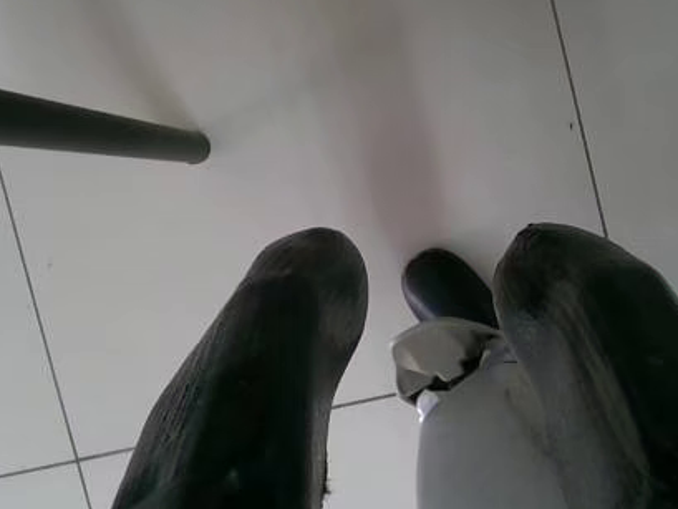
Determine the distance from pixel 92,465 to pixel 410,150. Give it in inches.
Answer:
Best guess: 19.1 in.
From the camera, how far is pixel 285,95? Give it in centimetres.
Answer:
Depth: 66.6 cm.
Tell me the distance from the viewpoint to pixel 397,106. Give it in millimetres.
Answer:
The depth is 652 mm.
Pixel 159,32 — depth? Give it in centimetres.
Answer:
Pixel 159,32 sits about 68.2 cm away.
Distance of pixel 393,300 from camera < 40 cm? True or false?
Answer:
False
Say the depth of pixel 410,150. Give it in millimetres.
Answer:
It's roughly 653 mm from the lens.
